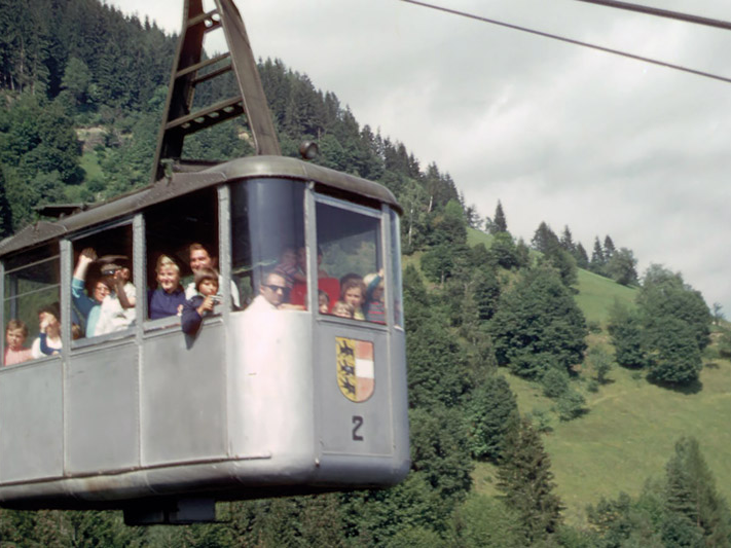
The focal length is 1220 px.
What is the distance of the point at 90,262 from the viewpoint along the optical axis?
12417mm

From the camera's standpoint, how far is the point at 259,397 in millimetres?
10535

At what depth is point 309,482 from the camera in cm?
1064

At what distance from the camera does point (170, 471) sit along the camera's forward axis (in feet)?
36.0

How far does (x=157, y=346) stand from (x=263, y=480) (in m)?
1.73

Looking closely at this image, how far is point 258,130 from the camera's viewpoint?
1260cm

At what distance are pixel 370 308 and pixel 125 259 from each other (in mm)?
2508

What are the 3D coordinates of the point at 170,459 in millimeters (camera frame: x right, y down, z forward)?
(-1762, 1669, 10992)

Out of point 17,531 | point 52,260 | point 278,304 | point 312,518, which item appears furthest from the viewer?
point 312,518

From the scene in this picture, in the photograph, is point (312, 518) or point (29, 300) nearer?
point (29, 300)

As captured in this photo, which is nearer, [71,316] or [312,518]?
[71,316]

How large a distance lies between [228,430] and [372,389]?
4.99 ft

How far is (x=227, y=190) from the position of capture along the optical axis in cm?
1107

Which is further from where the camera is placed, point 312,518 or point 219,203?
point 312,518

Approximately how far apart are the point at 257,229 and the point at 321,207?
2.54 ft

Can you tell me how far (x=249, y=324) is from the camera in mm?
10667

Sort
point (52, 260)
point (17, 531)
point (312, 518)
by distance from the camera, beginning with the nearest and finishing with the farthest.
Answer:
point (52, 260)
point (17, 531)
point (312, 518)

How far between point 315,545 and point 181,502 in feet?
225

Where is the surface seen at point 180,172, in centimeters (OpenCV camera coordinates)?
(-181, -100, 1193)

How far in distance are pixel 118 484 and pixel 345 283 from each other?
112 inches

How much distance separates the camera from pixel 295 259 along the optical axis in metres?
10.9

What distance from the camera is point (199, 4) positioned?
13.7 m

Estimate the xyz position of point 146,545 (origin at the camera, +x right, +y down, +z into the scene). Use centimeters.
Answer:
(-1207, 1495, 6713)
